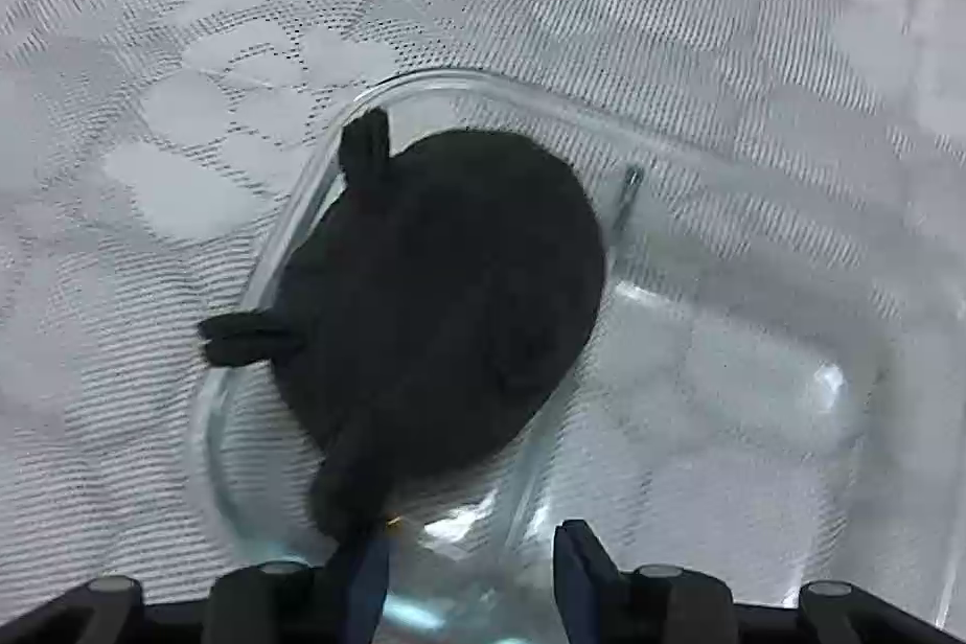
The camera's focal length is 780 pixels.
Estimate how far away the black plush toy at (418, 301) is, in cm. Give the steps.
Physical span ≈ 8.2 cm
Opposite edges: (316, 441), (534, 143)
Apparent span = √((534 − 316)² + (441 − 143)²) = 369 px
Depth = focal length × physical span / apparent span = 780 × 8.2 / 369 = 17.3 cm
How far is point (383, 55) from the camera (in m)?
0.27
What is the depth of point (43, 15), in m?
0.27
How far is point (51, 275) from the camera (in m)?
0.24
